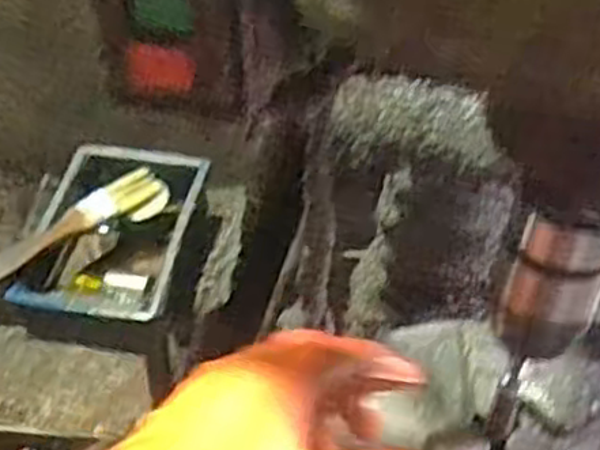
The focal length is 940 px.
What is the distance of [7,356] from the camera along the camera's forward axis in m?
1.081

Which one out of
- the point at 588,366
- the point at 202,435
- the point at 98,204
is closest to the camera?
the point at 202,435

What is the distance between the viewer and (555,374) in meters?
0.503

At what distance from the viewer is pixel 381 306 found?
0.664 meters

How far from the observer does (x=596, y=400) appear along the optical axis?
1.617 feet

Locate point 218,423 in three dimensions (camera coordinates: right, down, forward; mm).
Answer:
(-32, 77, 363)

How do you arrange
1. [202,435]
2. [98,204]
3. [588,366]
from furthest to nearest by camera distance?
[98,204]
[588,366]
[202,435]

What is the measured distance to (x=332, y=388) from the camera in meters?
0.393

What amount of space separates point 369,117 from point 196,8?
0.216m

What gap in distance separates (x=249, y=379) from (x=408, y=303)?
0.303 meters

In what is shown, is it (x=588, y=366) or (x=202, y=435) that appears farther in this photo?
(x=588, y=366)

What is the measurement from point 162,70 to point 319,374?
0.141 m

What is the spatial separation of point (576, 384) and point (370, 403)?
0.135 meters

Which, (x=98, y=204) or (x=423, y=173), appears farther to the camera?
(x=98, y=204)

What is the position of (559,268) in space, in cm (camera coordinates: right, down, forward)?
(10.0, 1.7, 35.9)

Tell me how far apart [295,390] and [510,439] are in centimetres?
12.7

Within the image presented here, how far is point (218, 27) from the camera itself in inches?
12.59

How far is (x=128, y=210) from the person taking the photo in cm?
65.2

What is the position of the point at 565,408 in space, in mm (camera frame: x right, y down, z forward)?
(141, 98, 495)

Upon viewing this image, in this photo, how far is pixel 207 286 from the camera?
0.638m

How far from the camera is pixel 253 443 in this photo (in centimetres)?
36.5

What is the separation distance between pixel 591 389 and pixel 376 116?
18.7 centimetres
